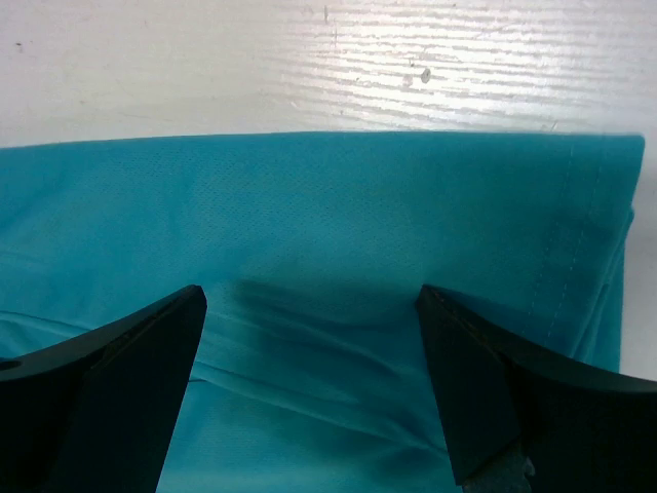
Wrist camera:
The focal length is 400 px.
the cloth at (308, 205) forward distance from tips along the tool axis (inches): 1
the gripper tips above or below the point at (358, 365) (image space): above
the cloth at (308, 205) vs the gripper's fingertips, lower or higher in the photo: higher
